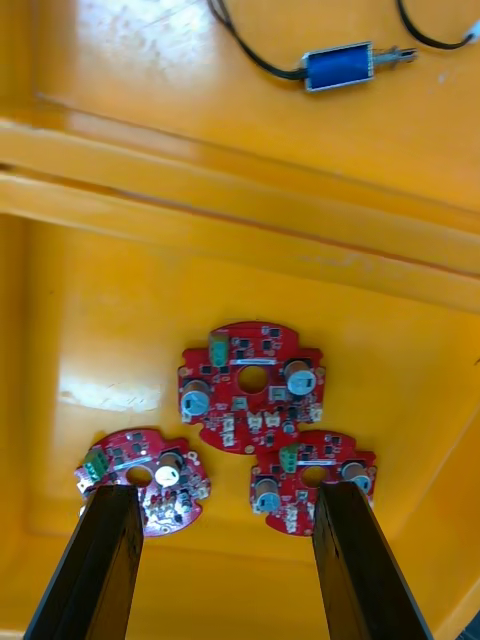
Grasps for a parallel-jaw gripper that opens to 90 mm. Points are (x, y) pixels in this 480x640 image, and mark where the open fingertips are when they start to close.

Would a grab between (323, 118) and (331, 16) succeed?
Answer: Yes

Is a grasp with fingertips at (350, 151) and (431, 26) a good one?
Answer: No

